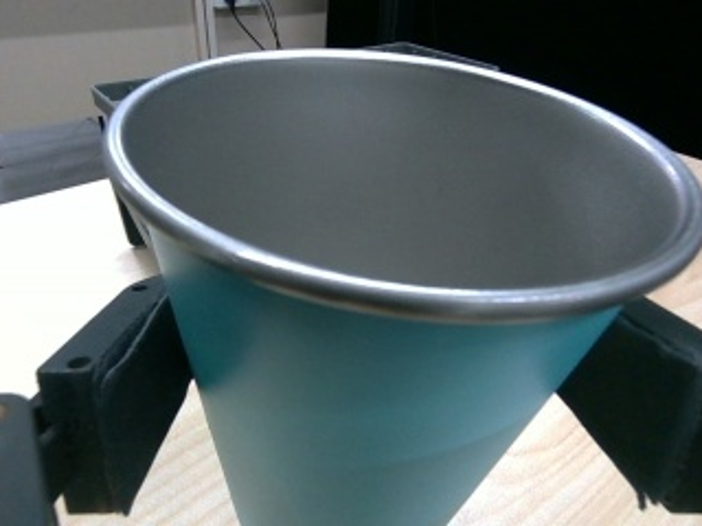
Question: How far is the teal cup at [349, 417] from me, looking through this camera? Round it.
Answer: 6cm

